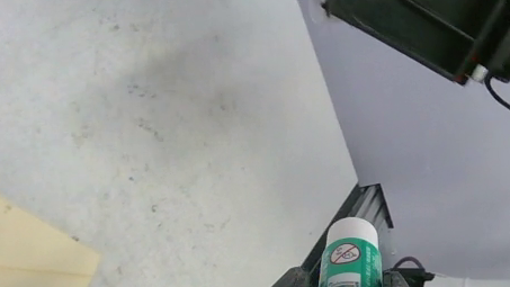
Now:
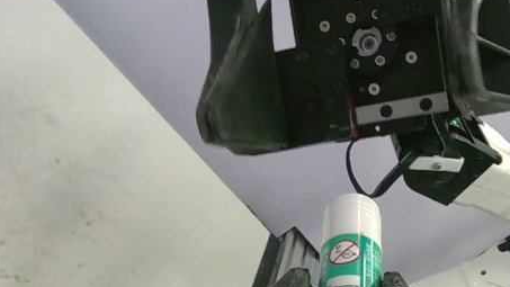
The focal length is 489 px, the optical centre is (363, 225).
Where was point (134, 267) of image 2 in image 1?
[245, 163]
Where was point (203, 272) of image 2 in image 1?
[295, 193]
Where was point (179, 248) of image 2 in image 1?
[284, 161]
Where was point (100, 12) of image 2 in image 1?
out of view
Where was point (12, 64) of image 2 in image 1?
out of view
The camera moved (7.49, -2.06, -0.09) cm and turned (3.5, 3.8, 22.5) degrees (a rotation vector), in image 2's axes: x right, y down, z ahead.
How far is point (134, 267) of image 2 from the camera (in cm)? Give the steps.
In image 1: (245, 163)
Lens distortion: small
With the camera's turn undone = (245, 163) rotated by (-3.5, -3.8, -22.5) degrees = (202, 248)
Disparity in x = 202 - 134 = 68 px
Pixels from centre = 202 - 363 = -161 px
Depth = (focal length * move right - pixels from centre * move ahead) / disparity = (489 * 7.49 - (-161) * (-0.09)) / 68 = (3662.61 - 14.49) / 68 = 3648.12 / 68 = 53.6 cm
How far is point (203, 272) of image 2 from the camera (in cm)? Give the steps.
In image 1: (295, 193)
Lens distortion: small
With the camera's turn undone = (295, 193) rotated by (-3.5, -3.8, -22.5) degrees = (261, 257)
Disparity in x = 261 - 203 = 58 px
Pixels from centre = 261 - 363 = -102 px
Depth = (focal length * move right - pixels from centre * move ahead) / disparity = (489 * 7.49 - (-102) * (-0.09)) / 58 = (3662.61 - 9.18) / 58 = 3653.43 / 58 = 63.0 cm
